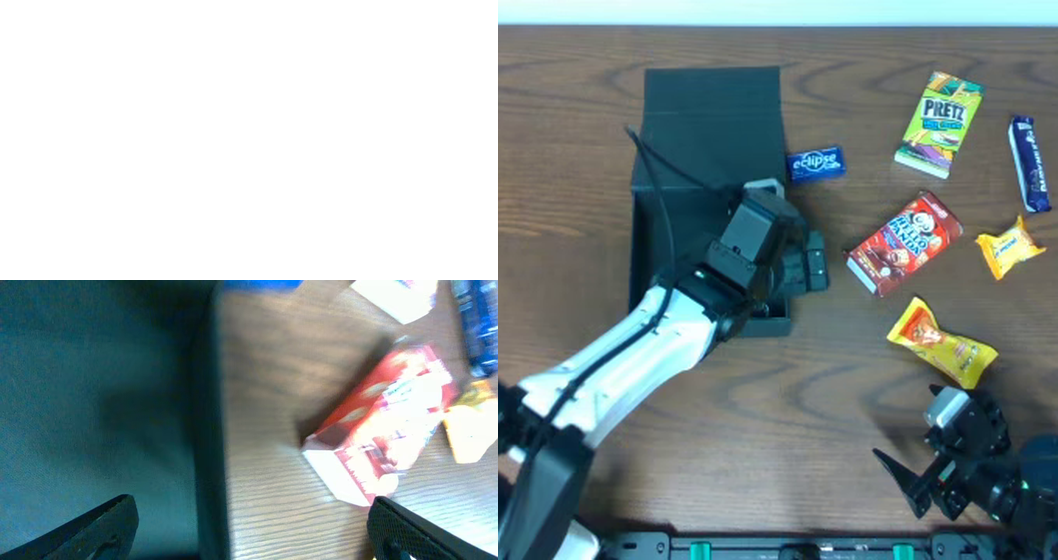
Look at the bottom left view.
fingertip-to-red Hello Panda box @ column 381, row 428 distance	13 cm
